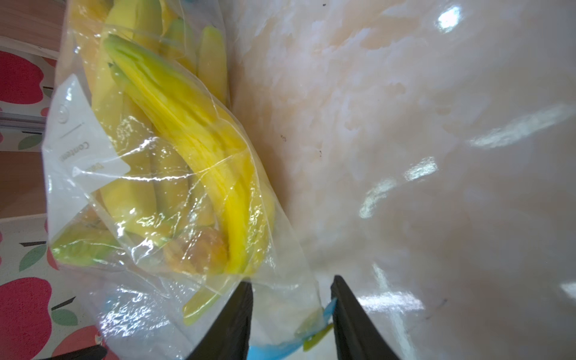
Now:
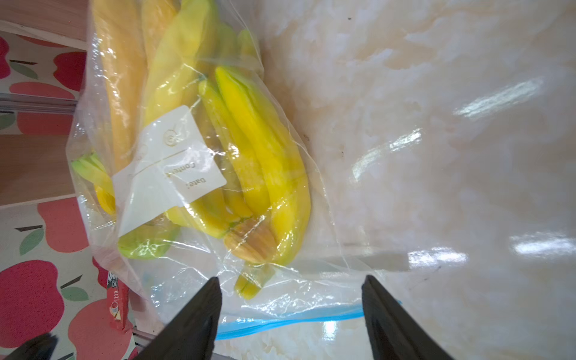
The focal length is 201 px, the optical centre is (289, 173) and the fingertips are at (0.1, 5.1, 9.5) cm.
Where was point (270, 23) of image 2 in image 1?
[250, 25]
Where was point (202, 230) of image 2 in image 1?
[138, 234]
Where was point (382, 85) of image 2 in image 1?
[360, 69]
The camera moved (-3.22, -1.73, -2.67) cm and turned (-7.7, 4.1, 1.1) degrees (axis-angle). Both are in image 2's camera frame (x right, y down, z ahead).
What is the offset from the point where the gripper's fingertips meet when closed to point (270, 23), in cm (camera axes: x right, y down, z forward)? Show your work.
In image 1: (250, 25)
Lens distortion: small
With the camera's turn undone = (250, 25) rotated by (7.7, -4.1, -1.1) degrees = (226, -24)
Disparity in y = -24 - 23 = -47 px
Pixels from centre = -24 - 173 = -197 px
Depth = (focal length × move down - pixels from centre × move ahead) / disparity = (201 × (-1.73) - (-197) × (-2.67)) / (-47) = (-347.73 - 525.99) / (-47) = -873.72 / (-47) = 18.6 cm
Right of the camera ≈ -1.7 cm
Down from the camera ≈ -13.0 cm
From the fingertips = (right, down, depth) - fingertips = (-1.7, -13.0, 18.6) - (0.1, 5.1, 9.5) = (-1.8, -18.1, 9.1) cm
Would the fingertips close on that exact spot? no
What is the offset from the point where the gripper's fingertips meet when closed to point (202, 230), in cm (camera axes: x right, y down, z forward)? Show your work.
In image 1: (138, 234)
Lens distortion: small
With the camera's turn undone = (138, 234) rotated by (7.7, -4.1, -1.1) degrees = (121, 211)
Disparity in x = 121 - 202 = -81 px
Pixels from centre = 121 - 289 = -168 px
Depth = (focal length × move right - pixels from centre × move ahead) / disparity = (201 × (-3.22) - (-168) × (-2.67)) / (-81) = (-647.22 - 448.56) / (-81) = -1095.78 / (-81) = 13.5 cm
Right of the camera ≈ -5.9 cm
Down from the camera ≈ 3.6 cm
From the fingertips = (right, down, depth) - fingertips = (-5.9, 3.6, 13.5) - (0.1, 5.1, 9.5) = (-6.0, -1.5, 4.0) cm
Would the fingertips close on that exact spot? no
